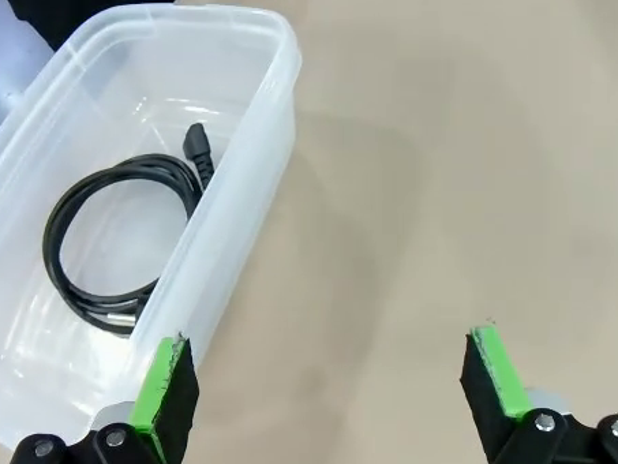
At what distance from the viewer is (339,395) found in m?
0.320

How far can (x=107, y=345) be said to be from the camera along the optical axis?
0.353 meters

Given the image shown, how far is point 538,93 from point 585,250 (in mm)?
160

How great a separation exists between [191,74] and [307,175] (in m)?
0.138

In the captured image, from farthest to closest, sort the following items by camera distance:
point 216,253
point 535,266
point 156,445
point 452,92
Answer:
1. point 452,92
2. point 535,266
3. point 216,253
4. point 156,445

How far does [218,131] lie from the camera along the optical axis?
0.428m

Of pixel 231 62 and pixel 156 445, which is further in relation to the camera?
pixel 231 62

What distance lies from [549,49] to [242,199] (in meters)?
0.345

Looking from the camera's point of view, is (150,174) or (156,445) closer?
(156,445)

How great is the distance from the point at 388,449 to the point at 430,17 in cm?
41.3

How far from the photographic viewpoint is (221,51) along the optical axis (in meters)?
0.375

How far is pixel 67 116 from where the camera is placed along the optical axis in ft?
1.266

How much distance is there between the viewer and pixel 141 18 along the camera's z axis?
0.376 meters

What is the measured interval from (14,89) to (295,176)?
219.4cm

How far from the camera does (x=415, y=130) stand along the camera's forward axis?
40.9 centimetres

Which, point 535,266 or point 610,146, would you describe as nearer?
point 535,266

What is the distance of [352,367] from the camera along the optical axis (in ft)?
1.074

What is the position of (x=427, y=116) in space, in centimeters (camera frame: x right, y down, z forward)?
(10.3, -10.0, 41.4)

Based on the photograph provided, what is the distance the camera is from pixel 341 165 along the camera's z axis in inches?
15.87

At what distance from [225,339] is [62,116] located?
0.234 m

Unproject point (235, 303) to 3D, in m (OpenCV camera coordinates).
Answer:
(-0.055, 0.053, 0.363)

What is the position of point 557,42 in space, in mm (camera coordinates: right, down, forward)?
(252, -193, 435)

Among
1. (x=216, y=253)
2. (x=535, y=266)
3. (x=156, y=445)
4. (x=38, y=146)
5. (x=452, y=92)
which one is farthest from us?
(x=452, y=92)
